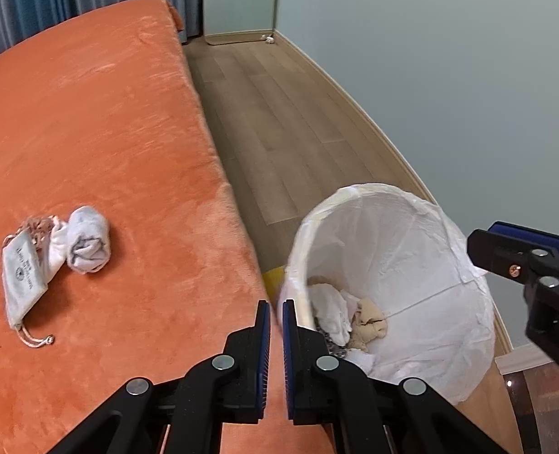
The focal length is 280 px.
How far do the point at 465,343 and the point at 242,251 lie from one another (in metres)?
0.271

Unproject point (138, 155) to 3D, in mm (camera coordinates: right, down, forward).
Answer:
(-187, -96, 329)

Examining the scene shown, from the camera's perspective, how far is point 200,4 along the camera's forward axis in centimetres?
134.7

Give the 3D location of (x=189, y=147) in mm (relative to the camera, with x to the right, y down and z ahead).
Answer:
(-122, -109, 359)

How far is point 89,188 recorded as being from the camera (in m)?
0.293

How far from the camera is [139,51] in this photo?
494 millimetres

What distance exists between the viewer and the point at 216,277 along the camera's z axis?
0.265m

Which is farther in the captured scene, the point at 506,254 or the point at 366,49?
the point at 366,49

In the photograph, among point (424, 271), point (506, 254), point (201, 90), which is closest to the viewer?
point (506, 254)

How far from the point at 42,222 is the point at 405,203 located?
1.402 ft

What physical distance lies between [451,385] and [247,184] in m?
0.861

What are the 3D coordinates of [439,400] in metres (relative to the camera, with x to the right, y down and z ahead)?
(0.042, 0.045, 0.054)

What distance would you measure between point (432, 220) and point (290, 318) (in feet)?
0.939

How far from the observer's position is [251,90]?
4.179 feet

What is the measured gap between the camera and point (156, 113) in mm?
379

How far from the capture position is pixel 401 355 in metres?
0.353

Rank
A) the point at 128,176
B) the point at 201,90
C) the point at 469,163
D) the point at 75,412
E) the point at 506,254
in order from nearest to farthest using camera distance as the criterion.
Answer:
the point at 506,254 → the point at 75,412 → the point at 128,176 → the point at 469,163 → the point at 201,90

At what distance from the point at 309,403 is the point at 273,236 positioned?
2.625 feet

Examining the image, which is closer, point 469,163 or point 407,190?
point 469,163

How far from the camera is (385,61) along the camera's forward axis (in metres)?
0.935

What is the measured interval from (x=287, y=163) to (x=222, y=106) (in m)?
0.446

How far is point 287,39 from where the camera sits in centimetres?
154.8

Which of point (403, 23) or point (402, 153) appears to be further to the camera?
point (402, 153)
